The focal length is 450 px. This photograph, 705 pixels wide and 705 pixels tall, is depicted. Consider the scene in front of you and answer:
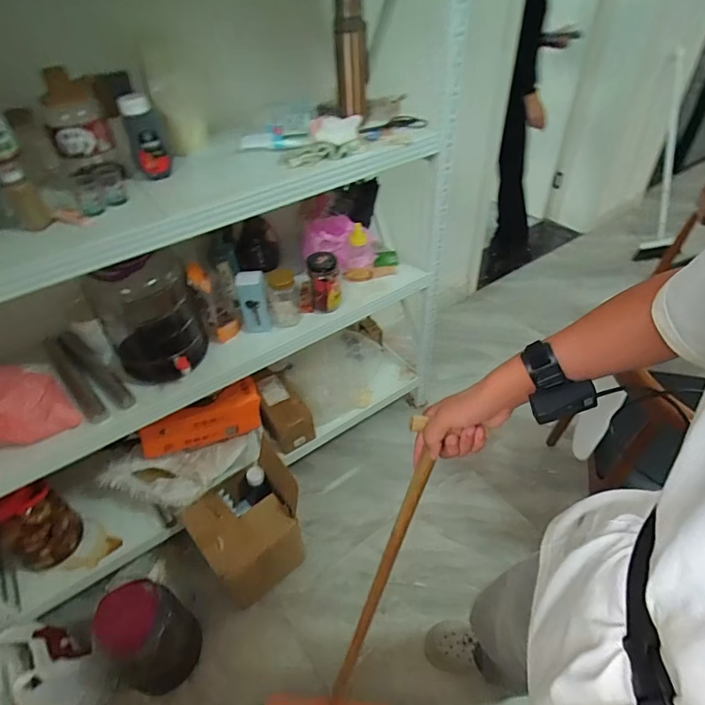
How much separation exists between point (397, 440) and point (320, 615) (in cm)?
68.1

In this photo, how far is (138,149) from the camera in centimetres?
89.7

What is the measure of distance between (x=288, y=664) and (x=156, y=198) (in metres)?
1.243

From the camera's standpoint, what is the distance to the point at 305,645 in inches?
50.78

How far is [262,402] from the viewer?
1.432 meters

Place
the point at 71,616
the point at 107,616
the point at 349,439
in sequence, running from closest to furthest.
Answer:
1. the point at 107,616
2. the point at 71,616
3. the point at 349,439

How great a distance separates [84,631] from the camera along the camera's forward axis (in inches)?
53.33

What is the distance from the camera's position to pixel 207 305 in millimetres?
1145

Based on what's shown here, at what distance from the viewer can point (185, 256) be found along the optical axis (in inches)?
44.26

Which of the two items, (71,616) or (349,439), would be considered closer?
(71,616)

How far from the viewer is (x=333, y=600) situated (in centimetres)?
134.5

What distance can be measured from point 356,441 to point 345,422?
131 mm

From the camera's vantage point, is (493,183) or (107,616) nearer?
(107,616)

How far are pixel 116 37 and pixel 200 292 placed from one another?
0.519 meters

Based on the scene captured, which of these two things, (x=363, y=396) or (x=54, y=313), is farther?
(x=363, y=396)

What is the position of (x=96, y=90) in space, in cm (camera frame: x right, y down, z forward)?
(-49.5, -50.5, 87.8)

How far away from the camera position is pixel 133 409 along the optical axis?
104.6 centimetres

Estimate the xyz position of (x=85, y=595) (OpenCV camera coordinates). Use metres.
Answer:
(-0.785, 0.714, 1.339)

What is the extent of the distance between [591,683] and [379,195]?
130.7 centimetres

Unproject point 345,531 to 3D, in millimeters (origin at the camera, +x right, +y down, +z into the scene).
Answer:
(-23, 591, 1500)

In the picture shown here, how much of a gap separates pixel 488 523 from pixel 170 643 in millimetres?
1011

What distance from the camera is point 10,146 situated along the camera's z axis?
800mm

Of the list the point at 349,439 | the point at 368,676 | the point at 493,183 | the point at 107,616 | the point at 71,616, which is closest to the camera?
the point at 107,616
